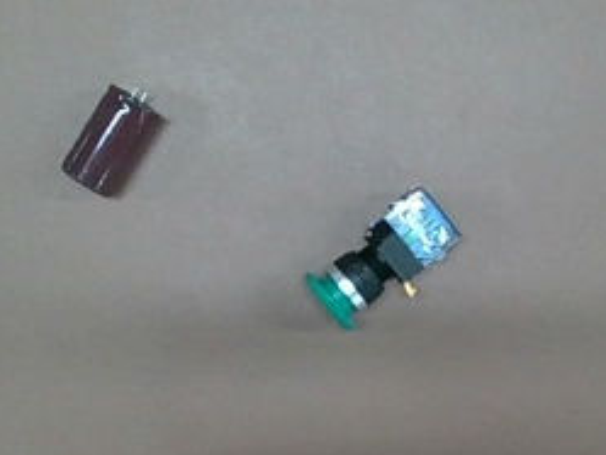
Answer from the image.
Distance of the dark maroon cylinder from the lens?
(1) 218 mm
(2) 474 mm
2
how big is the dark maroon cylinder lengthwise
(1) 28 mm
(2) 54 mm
2
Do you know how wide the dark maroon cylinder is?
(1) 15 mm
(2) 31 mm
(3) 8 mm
2
